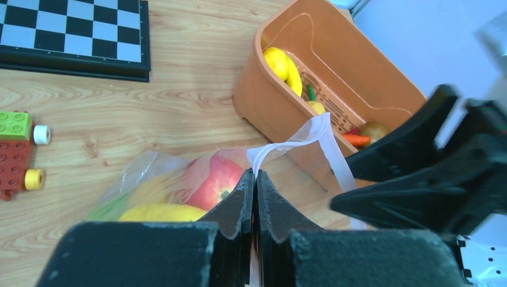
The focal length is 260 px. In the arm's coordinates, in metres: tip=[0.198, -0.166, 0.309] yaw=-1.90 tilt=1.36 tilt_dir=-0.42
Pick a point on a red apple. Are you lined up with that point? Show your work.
Red apple: pixel (217, 186)
Where the gripper would land if lowered vertically: (176, 233)
Gap right in the image ≈ 0.007 m
Gap up in the image ≈ 0.023 m
Image right, in the arm's axes = (cos(yaw), sin(yaw)) = (cos(-1.90), sin(-1.90)) = (-0.323, -0.946)
Image up, in the arm's axes = (-sin(yaw), cos(yaw)) = (0.946, -0.323)
Move = gap right × image right + gap up × image up = 0.007 × (-0.323, -0.946) + 0.023 × (0.946, -0.323) = (0.019, -0.014) m
Goal = tip + move = (0.198, -0.166) + (0.019, -0.014) = (0.217, -0.180) m
Distance to move = √(0.019² + (-0.014)²) = 0.024 m
Lined up (within 0.02 m)? 0.024 ≥ 0.02, so no
